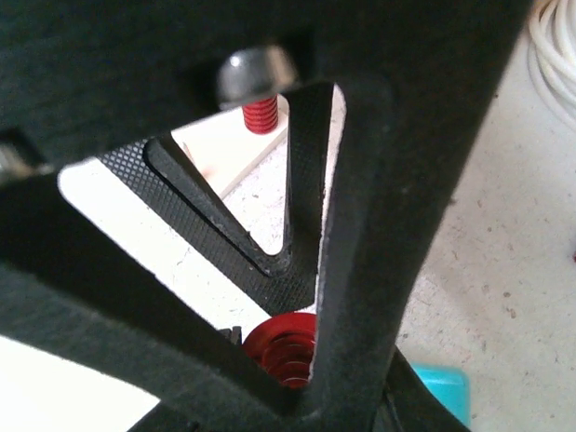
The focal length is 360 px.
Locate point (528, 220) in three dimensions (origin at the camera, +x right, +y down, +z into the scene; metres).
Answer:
(0.205, 0.004, 0.305)

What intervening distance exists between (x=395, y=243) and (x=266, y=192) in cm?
26.6

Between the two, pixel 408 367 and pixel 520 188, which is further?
pixel 520 188

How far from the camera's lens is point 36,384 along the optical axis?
25.1 centimetres

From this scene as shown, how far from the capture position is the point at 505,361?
26.6 cm

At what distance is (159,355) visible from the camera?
0.161 feet

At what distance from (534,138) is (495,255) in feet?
0.41

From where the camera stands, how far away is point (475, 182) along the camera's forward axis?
1.035 ft

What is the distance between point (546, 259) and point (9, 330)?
0.35m

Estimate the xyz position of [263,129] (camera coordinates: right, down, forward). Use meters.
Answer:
(-0.021, -0.074, 0.311)

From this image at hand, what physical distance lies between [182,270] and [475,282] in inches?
9.09

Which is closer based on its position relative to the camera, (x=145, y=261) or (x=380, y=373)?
(x=380, y=373)

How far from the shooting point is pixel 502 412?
0.25 metres

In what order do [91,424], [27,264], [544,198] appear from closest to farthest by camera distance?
[27,264] → [91,424] → [544,198]

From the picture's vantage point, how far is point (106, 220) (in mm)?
294

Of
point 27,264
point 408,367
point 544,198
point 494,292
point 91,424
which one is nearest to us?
point 27,264

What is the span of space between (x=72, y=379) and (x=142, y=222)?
123mm

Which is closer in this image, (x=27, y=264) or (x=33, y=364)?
(x=27, y=264)

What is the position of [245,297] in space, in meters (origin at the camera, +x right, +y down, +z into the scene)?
(-0.033, 0.062, 0.277)

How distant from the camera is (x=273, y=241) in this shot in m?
0.29

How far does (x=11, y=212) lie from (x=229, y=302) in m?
0.24

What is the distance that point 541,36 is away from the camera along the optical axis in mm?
336

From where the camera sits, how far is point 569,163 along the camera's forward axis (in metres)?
0.33
